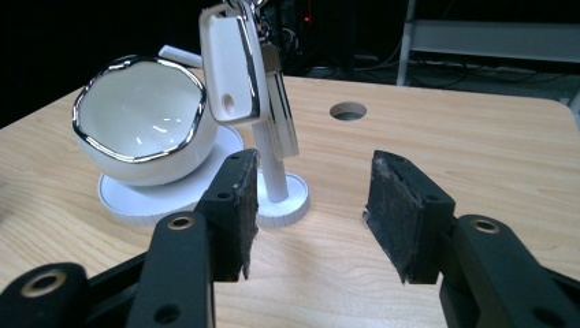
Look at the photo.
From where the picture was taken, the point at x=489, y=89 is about 64 inches away.
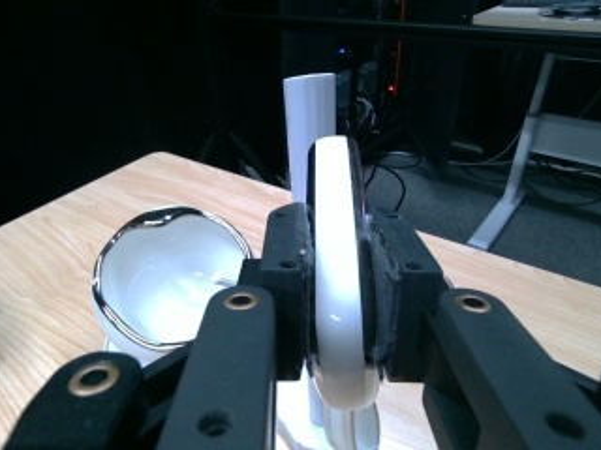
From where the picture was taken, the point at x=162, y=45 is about 53 inches away.
